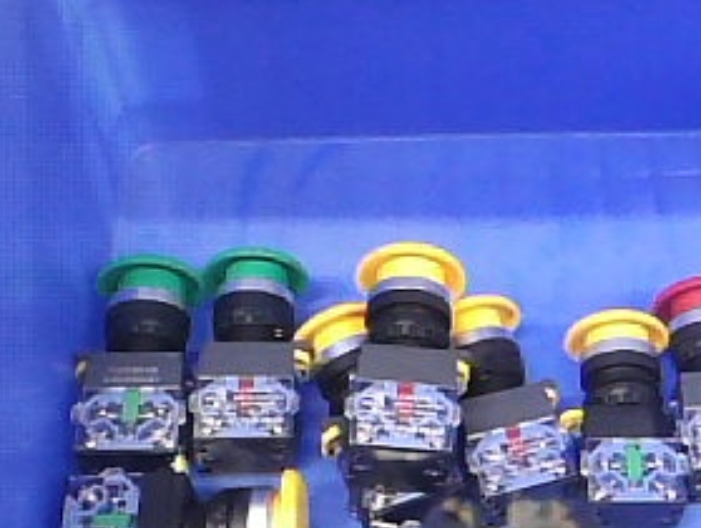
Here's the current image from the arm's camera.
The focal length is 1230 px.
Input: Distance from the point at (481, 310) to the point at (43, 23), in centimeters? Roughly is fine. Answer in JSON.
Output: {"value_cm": 17}
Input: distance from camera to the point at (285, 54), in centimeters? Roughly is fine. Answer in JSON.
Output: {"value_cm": 49}
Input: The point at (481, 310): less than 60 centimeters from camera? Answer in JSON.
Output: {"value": true}
